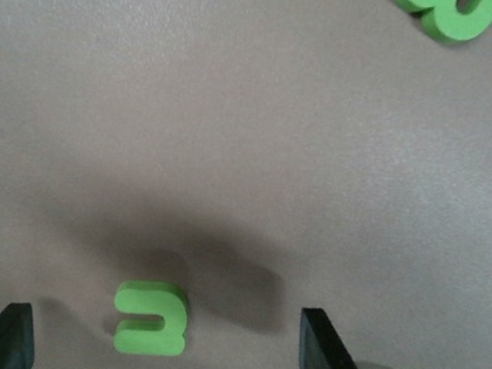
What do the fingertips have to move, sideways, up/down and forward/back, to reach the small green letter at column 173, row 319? Right by 0.3 centimetres, up by 1.1 centimetres and back by 1.5 centimetres.
